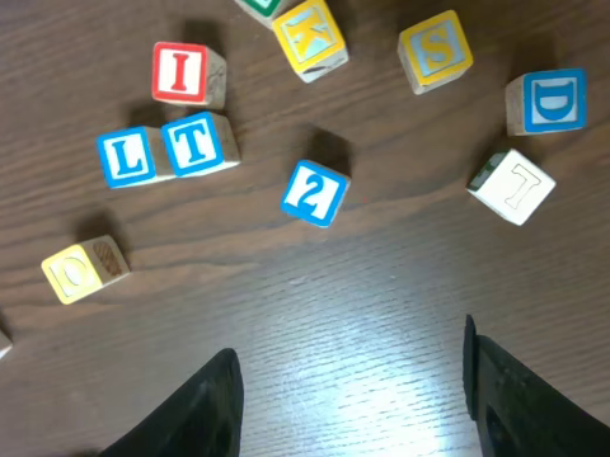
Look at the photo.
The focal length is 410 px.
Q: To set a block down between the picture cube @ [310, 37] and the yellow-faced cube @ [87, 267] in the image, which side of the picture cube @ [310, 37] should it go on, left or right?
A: left
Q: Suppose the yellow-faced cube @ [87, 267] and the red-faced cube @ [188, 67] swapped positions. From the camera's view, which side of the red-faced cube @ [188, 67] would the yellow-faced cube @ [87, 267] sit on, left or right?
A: right
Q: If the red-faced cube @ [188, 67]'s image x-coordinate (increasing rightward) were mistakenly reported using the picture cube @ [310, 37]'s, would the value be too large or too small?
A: too large
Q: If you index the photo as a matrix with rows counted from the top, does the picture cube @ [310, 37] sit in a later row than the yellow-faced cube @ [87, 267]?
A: no
